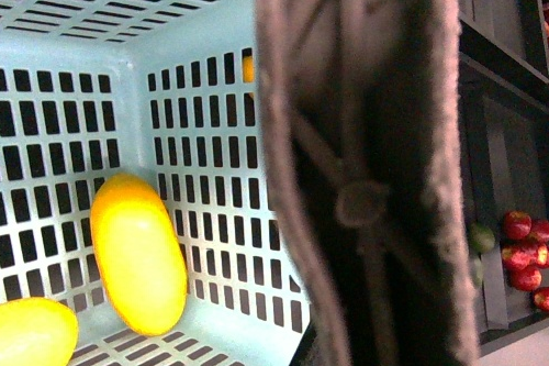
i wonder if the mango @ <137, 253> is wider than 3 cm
yep
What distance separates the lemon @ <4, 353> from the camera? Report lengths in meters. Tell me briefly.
From the lens, the lemon @ <4, 353> is about 0.237 m away.
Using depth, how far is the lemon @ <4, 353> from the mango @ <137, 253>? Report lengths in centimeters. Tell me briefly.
distance from the lemon @ <4, 353> to the mango @ <137, 253> is roughly 8.8 cm
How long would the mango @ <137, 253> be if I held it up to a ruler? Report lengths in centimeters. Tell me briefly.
The overall length of the mango @ <137, 253> works out to 11.4 cm.
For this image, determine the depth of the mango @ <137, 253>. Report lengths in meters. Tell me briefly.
The mango @ <137, 253> appears at a camera distance of 0.280 m.
